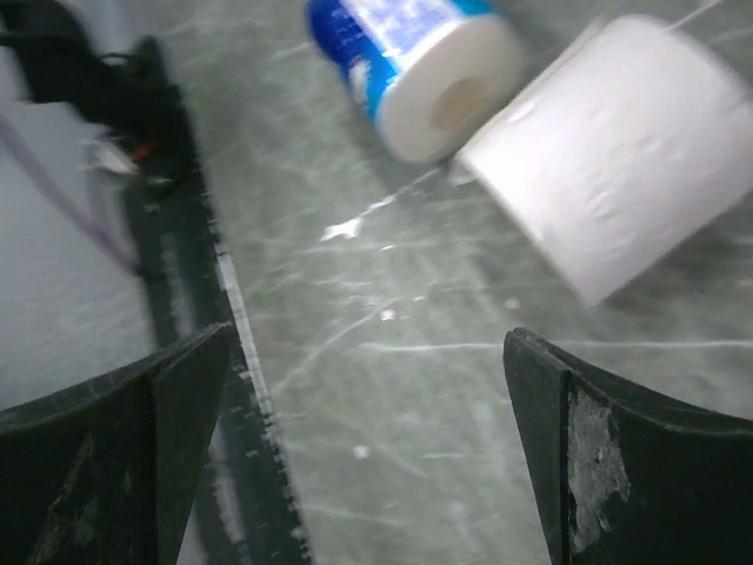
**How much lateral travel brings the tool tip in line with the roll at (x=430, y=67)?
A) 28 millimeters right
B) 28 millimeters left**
A

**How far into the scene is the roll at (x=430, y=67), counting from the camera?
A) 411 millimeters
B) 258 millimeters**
B

